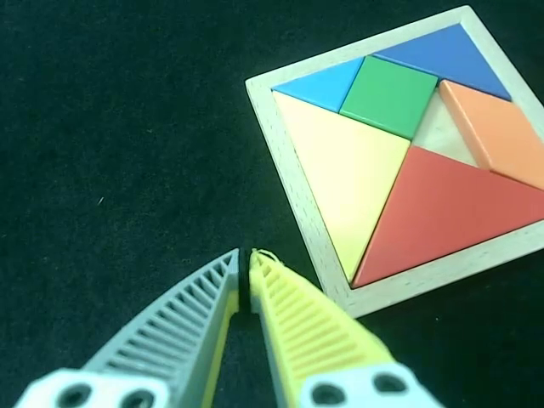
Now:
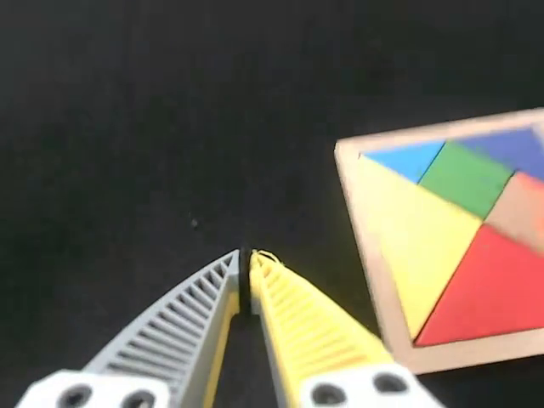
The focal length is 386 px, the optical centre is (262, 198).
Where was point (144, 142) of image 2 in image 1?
[26, 117]
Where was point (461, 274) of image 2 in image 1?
[392, 203]
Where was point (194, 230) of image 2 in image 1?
[99, 210]
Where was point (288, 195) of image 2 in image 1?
[200, 151]
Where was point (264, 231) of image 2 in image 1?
[178, 196]
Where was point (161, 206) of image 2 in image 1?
[57, 188]
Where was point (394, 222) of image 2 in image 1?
[318, 159]
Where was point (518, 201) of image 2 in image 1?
[447, 111]
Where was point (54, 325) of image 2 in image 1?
out of view
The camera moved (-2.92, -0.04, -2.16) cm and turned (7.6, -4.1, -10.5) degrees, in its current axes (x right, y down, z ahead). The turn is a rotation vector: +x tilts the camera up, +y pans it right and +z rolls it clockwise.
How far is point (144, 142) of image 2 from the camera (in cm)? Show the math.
Match in image 1: (26, 117)
Lens distortion: small
Without the rotation = (26, 117) rotated by (-7.6, 4.1, 10.5) degrees = (80, 135)
Disparity in x = 80 − 144 = -64 px
Pixels from centre = 80 − 262 = -182 px
Depth = (focal length × move right − pixels from centre × move ahead) / disparity = (386 × (-2.92) − (-182) × (-2.16)) / (-64) = (-1127.12 − 393.12) / (-64) = -1520.24 / (-64) = 23.8 cm
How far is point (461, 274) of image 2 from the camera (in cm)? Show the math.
Match in image 1: (392, 203)
Lens distortion: small
Without the rotation = (392, 203) rotated by (-7.6, 4.1, 10.5) degrees = (418, 283)
Disparity in x = 418 − 461 = -43 px
Pixels from centre = 418 − 262 = 156 px
Depth = (focal length × move right − pixels from centre × move ahead) / disparity = (386 × (-2.92) − 156 × (-2.16)) / (-43) = (-1127.12 − (-336.96)) / (-43) = -790.16 / (-43) = 18.4 cm
